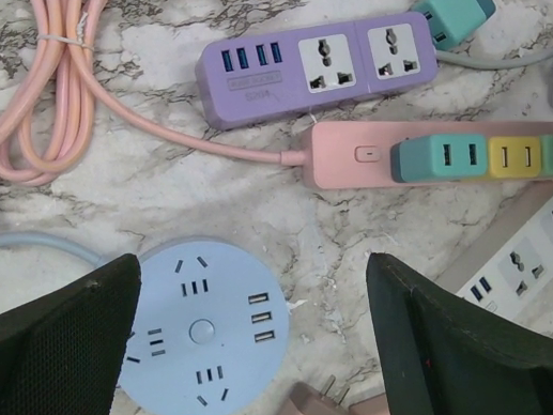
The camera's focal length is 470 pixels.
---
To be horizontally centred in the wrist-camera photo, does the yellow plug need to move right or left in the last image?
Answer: left
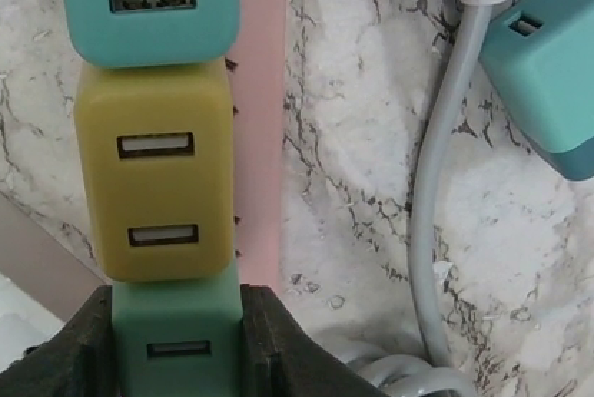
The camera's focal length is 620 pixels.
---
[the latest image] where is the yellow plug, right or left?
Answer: left
